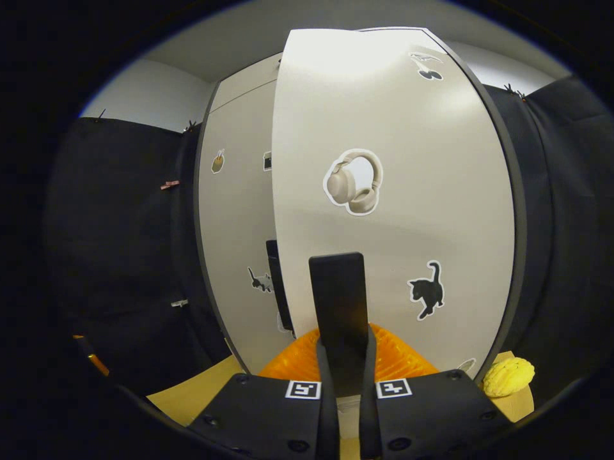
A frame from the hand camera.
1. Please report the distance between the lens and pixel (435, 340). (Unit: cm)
Roughly 12.5cm.
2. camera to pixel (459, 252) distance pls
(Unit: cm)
I'd say 11.8cm.
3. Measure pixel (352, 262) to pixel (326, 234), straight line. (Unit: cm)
approx 3.5cm
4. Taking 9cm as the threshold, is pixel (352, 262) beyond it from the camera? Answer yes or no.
yes
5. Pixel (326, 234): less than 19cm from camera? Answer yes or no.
yes
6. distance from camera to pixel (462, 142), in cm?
Pixel (462, 142) sits about 10.6cm away.
